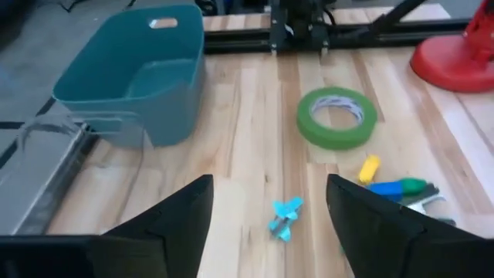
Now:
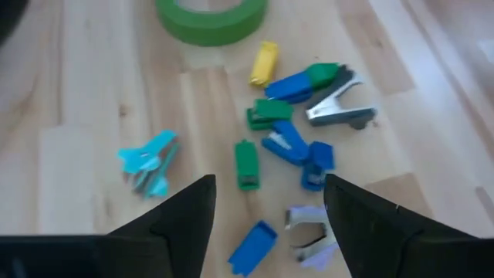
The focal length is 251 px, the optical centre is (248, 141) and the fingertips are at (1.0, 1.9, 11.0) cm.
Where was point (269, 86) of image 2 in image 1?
[370, 185]
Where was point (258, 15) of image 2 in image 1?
[366, 136]
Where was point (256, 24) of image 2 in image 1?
[363, 141]
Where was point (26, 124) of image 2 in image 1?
[209, 172]
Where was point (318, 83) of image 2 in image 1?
[408, 191]
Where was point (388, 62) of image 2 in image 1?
[471, 188]
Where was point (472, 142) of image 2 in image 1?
out of view
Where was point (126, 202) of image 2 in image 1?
[262, 237]
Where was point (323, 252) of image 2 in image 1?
out of view
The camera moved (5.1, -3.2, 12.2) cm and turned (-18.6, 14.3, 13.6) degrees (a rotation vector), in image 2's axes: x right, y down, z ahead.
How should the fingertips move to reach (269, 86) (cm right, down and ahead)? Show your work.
Same point in image 1: (370, 185)
Lens distortion: small
With the camera's turn undone = (370, 185) rotated by (18.6, -14.3, -13.6) degrees = (298, 82)
Shift in x = 298 - 269 = 29 px
Pixels from centre = 298 - 248 = 50 px
Depth = (focal length * move right - pixels from centre * move ahead) / shift = (251 * 5.1 - 50 * 12.2) / 29 = (1280.1 - 610) / 29 = 670.1 / 29 = 23.1 cm
Right of the camera = (x - centre x) * depth / focal length = (269 - 248) * 23.1 / 251 = 1.9 cm
Down from the camera = (y - centre y) * depth / focal length = (86 - 141) * 23.1 / 251 = -5.1 cm
Offset = (right, down, depth) - fingertips = (1.9, -5.1, 23.1) - (1.0, 1.9, 11.0) = (0.9, -7.0, 12.1) cm
If I closed now, would that point be between the fingertips? no
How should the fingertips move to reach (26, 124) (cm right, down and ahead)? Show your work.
Same point in image 1: (209, 172)
Lens distortion: small
With the camera's turn undone = (209, 172) rotated by (18.6, -14.3, -13.6) degrees = (140, 106)
Shift in x = 140 - 26 = 114 px
Pixels from centre = 140 - 248 = -108 px
Depth = (focal length * move right - pixels from centre * move ahead) / shift = (251 * 5.1 - (-108) * 12.2) / 114 = (1280.1 - (-1317.6)) / 114 = 2597.7 / 114 = 22.8 cm
Right of the camera: about -20.5 cm
Down from the camera: about -1.5 cm
Offset = (right, down, depth) - fingertips = (-20.5, -1.5, 22.8) - (1.0, 1.9, 11.0) = (-21.5, -3.4, 11.8) cm
If I closed now, would that point be between the fingertips? no
